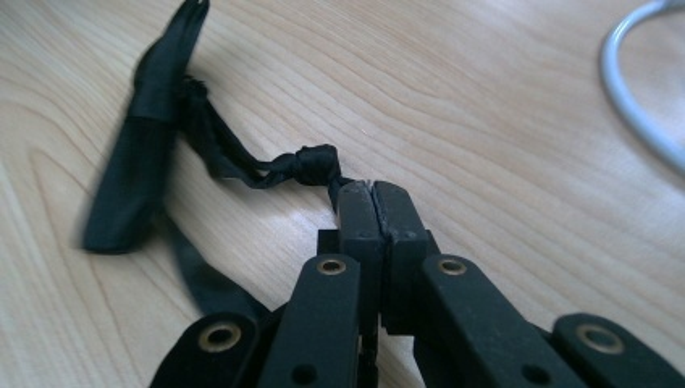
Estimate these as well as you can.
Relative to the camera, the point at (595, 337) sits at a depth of 5.5 cm.
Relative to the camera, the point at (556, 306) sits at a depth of 9.9 cm.
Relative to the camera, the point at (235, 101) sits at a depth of 14.6 cm.
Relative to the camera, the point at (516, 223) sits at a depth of 11.2 cm.
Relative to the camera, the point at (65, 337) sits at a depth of 9.9 cm.
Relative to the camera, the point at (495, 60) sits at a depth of 15.4 cm.
